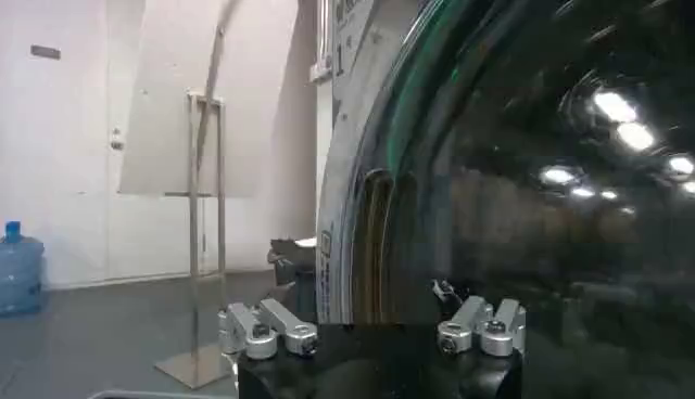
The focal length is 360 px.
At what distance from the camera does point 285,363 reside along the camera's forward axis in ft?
0.416

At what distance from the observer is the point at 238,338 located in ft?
0.462

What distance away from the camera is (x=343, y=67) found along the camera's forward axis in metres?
0.382

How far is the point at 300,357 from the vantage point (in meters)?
0.131

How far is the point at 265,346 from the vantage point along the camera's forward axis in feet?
0.421
